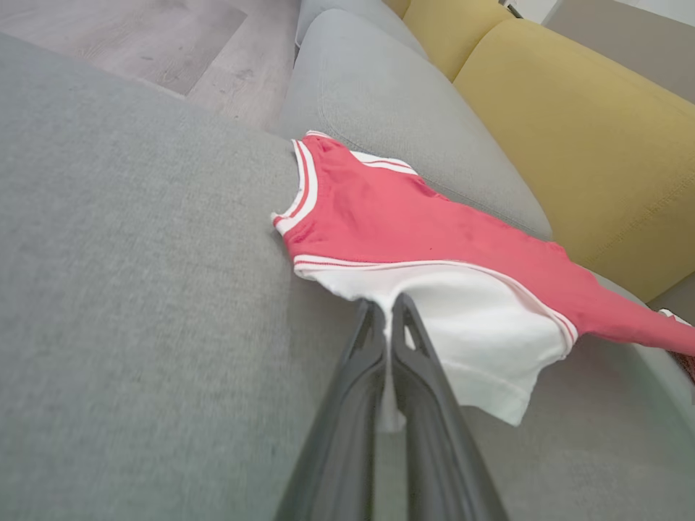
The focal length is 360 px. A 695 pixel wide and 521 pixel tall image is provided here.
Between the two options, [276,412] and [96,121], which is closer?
[276,412]

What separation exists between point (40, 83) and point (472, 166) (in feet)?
1.955

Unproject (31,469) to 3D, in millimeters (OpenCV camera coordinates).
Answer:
(-100, 66, 114)

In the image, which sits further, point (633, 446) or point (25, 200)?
point (633, 446)

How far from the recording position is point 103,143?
0.233 metres

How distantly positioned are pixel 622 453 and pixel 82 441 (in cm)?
32.7

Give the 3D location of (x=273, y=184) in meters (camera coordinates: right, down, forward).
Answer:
(-0.056, -0.058, 0.279)

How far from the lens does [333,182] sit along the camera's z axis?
0.303m

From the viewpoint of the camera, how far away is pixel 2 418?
0.120m

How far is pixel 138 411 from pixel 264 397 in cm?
4.7

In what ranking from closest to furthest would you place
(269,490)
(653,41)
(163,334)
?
1. (269,490)
2. (163,334)
3. (653,41)

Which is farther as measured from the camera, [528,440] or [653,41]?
[653,41]

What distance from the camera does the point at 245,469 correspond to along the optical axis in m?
0.137

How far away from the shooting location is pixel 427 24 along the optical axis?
1.932 meters

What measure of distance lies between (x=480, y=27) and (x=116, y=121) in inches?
63.90

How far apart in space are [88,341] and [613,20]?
5.666 feet

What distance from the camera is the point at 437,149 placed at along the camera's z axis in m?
0.620

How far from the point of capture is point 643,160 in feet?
2.106

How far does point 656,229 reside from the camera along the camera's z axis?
62.8cm

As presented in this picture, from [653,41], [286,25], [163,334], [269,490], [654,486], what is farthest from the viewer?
[286,25]

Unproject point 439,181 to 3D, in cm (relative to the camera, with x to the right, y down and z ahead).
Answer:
(15.6, -13.2, 58.7)

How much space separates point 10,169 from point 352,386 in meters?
0.220

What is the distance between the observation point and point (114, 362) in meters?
0.145
